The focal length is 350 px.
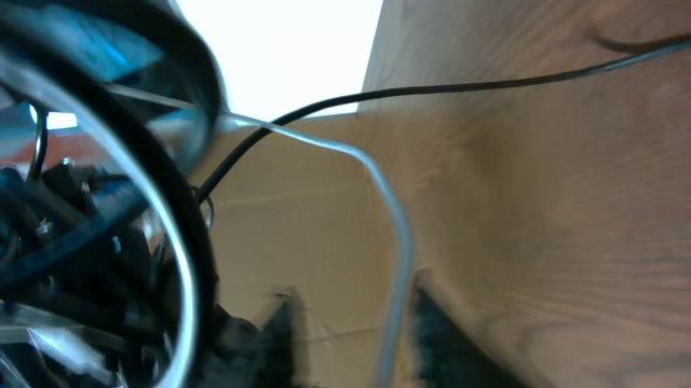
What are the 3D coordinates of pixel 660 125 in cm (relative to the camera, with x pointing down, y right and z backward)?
(-3.5, 16.6, -18.1)

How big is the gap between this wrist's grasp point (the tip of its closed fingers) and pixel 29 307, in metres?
0.160

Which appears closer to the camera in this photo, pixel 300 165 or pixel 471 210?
pixel 471 210

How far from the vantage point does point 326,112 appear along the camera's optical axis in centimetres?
103.3

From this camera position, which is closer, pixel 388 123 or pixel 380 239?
pixel 388 123

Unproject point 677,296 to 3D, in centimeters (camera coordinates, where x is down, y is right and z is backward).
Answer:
(5.6, 17.9, -18.6)

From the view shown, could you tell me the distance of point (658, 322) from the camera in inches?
7.80

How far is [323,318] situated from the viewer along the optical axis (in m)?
0.898

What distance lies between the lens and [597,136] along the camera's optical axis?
0.722 ft

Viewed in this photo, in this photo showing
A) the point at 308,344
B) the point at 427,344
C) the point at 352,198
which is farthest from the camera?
the point at 352,198

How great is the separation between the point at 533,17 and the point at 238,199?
83.4 cm

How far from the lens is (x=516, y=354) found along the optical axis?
350mm

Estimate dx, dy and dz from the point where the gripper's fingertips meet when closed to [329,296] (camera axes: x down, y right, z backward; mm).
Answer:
(238, -32, -817)

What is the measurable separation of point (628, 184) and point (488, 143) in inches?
5.97

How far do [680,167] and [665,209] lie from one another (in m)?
0.024

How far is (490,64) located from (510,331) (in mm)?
265

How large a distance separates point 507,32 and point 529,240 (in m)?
0.179

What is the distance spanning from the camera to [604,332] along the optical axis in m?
0.237

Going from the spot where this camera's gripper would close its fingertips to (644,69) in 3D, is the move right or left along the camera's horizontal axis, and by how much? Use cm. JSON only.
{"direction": "right", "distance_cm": 16.1}

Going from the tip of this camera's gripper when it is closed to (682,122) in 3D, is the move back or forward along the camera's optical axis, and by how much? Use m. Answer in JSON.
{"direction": "forward", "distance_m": 0.076}

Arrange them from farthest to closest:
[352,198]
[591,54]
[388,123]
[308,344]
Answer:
[352,198] > [308,344] > [388,123] > [591,54]

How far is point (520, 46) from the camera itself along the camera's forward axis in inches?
10.99

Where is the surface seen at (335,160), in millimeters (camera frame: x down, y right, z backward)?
(-93, -20, -1007)

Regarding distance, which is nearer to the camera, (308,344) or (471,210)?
(471,210)

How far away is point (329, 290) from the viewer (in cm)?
91.6

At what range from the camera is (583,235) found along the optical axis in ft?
0.796

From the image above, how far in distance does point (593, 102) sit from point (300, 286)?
0.803 meters
